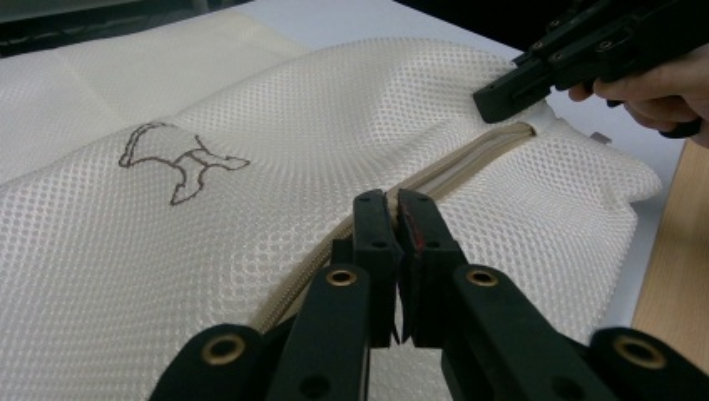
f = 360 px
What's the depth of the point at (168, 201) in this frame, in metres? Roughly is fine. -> 0.20 metres.
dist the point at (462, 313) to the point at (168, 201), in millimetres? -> 187 millimetres.
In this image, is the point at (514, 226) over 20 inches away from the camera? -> No.
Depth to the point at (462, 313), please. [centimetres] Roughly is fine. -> 7 centimetres.
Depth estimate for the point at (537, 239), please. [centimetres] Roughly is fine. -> 18 centimetres.
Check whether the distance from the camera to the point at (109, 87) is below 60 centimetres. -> Yes.
